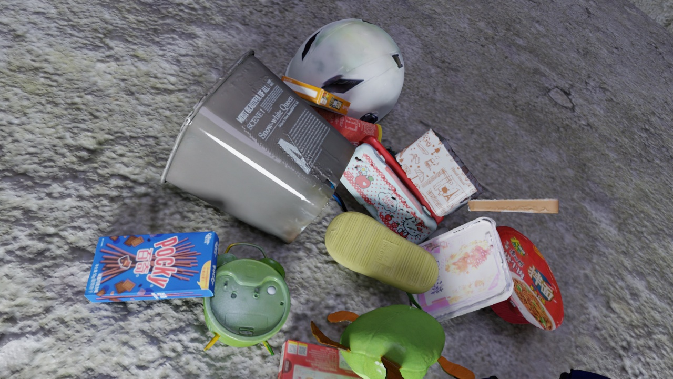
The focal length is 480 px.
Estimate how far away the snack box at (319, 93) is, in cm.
81.8
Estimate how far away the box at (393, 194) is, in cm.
84.9
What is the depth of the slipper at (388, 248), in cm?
77.8
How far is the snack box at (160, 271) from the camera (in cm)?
62.8
